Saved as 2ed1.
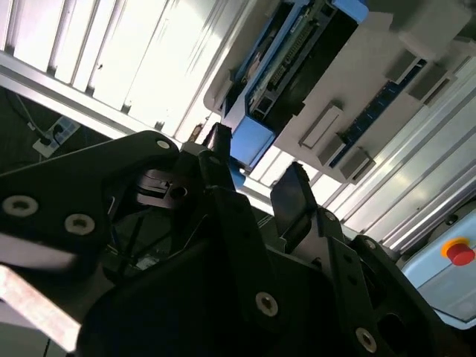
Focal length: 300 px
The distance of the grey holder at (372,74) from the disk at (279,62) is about 19 centimeters.
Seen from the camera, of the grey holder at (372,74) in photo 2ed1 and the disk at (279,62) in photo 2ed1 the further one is the grey holder.
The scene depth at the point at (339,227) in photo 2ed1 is 12 centimeters.
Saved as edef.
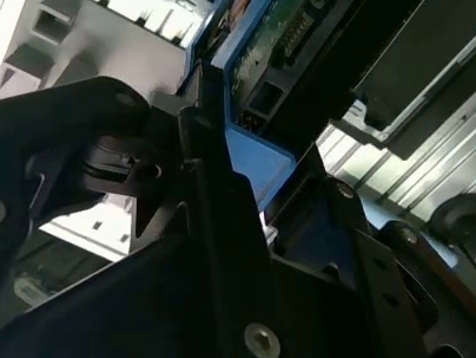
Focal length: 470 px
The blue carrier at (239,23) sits 16 centimeters from the camera.
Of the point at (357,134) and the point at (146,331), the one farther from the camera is the point at (357,134).
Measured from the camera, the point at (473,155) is 57 centimeters away.
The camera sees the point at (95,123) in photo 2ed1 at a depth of 33 centimeters.
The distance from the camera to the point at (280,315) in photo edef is 7 centimeters.
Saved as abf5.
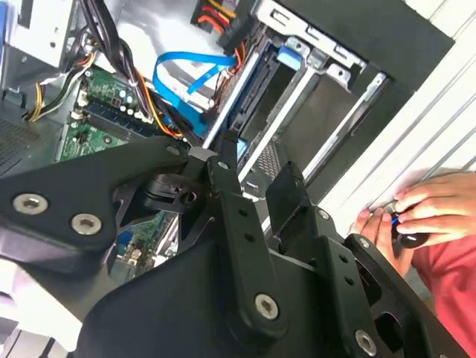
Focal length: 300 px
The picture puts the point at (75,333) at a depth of 6 centimeters.
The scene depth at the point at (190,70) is 36 centimeters.
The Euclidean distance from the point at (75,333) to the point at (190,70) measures 34 centimeters.
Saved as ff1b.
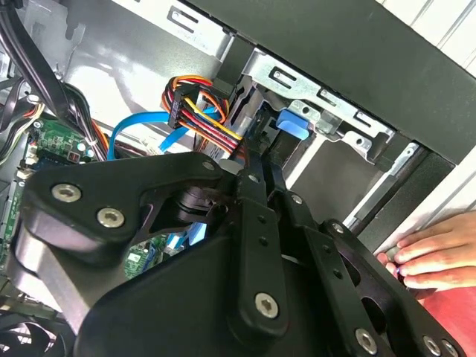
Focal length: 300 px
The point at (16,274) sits 7 centimeters from the camera.
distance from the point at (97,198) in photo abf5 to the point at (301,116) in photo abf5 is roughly 32 centimeters
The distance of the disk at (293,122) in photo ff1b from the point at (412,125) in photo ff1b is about 6 centimeters.
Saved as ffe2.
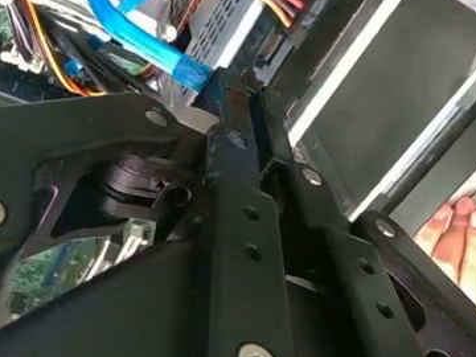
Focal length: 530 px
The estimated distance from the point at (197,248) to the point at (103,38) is 21 centimeters.
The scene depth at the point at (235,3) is 20 centimeters.
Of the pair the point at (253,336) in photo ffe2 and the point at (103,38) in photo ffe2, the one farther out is the point at (103,38) in photo ffe2.
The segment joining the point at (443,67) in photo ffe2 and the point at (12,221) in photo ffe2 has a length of 20 centimeters.
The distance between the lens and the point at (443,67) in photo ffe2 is 23 centimeters.
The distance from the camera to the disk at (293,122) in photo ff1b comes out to 15 centimeters.
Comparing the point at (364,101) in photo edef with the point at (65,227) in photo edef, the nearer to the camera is the point at (364,101) in photo edef.
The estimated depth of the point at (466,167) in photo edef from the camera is 58 centimeters.
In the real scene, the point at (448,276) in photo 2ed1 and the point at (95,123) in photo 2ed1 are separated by 52 centimeters, point to point.
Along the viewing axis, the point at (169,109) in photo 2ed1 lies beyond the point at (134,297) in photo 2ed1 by 26 centimeters.
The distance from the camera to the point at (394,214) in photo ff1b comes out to 16 centimeters.
